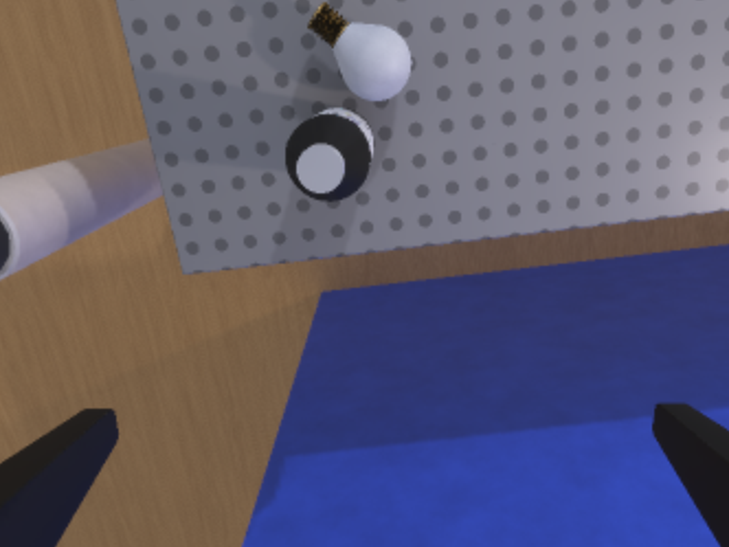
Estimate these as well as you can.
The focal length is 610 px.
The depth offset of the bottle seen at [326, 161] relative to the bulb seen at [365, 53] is -9.0 cm.
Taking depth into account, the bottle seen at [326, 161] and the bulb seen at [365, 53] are 13.6 cm apart.
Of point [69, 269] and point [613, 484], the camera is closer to point [613, 484].
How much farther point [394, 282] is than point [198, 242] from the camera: 94.9 cm.
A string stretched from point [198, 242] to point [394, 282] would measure 97.8 cm.
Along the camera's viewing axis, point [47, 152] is 148.2 cm out.
